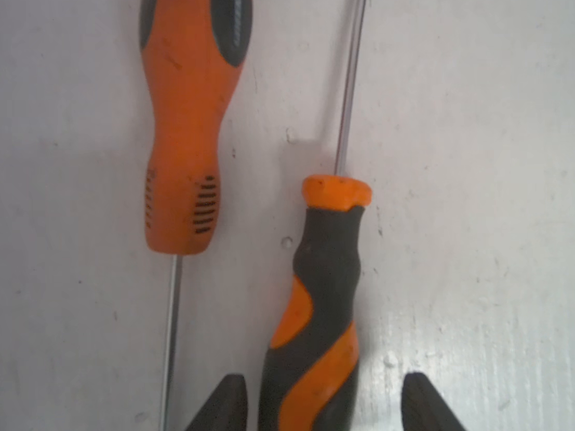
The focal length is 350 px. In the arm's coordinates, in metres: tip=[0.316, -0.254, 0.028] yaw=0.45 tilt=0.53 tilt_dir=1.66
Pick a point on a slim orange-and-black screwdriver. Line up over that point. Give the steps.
Slim orange-and-black screwdriver: at (318, 325)
Where the gripper would land: (300, 375)
Error right in the image ≈ 0.004 m
Error up in the image ≈ 0.013 m
Image right, in the arm's axes = (cos(yaw), sin(yaw)) = (cos(0.45), sin(0.45)) = (0.900, 0.435)
Image up, in the arm's axes = (-sin(yaw), cos(yaw)) = (-0.435, 0.900)
Move = error right × image right + error up × image up = 0.004 × (0.900, 0.435) + 0.013 × (-0.435, 0.900) = (-0.002, 0.013) m
Target = tip + move = (0.316, -0.254) + (-0.002, 0.013) = (0.314, -0.241) m
Length of the move = √((-0.002)² + 0.013²) = 0.013 m
Lined up to begin with (within 0.02 m)? 0.013 < 0.02, so yes
